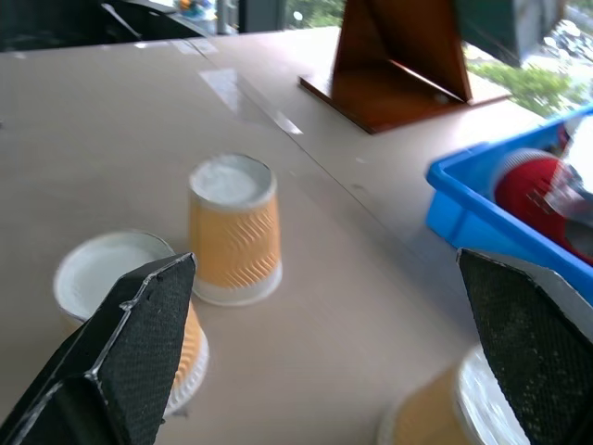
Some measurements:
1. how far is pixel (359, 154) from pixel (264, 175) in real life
215 mm
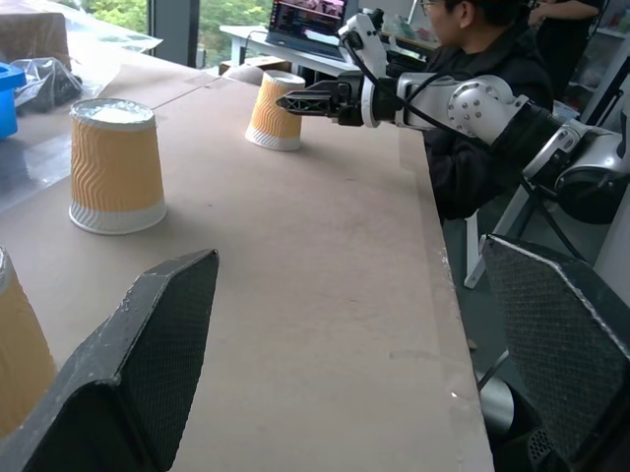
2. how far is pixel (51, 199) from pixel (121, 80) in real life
356 mm
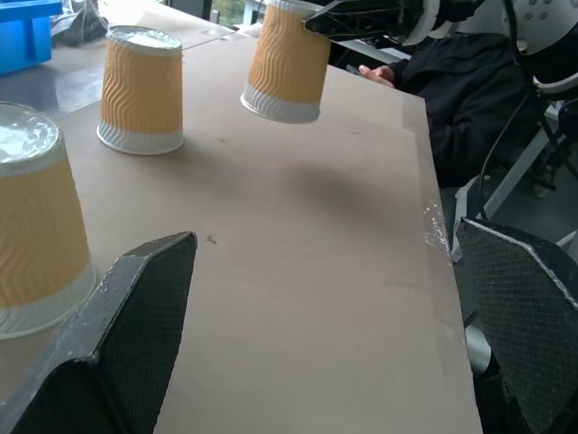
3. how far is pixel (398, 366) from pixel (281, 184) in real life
179 mm
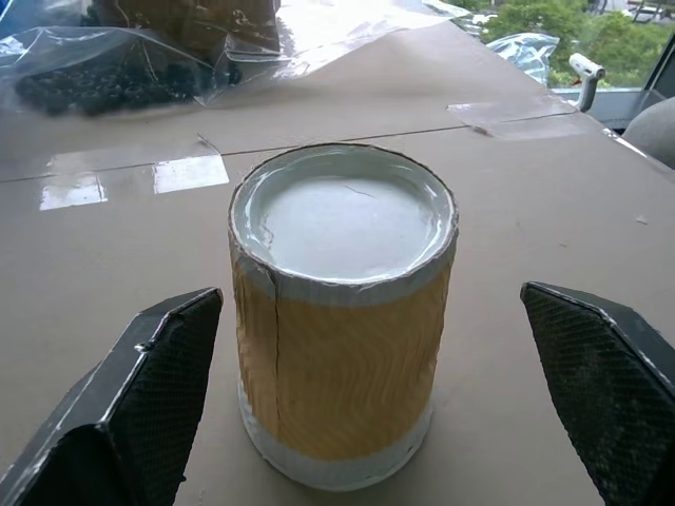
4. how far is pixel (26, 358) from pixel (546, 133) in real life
319 mm
